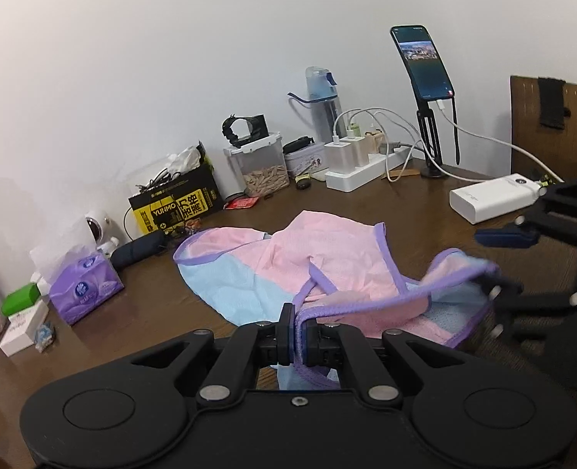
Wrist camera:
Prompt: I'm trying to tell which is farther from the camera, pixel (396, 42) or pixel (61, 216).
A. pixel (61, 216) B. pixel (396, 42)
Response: A.

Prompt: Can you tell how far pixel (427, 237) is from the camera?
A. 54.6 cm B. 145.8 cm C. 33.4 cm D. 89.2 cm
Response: C.

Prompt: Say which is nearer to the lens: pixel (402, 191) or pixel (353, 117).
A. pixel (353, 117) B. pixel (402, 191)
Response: B.

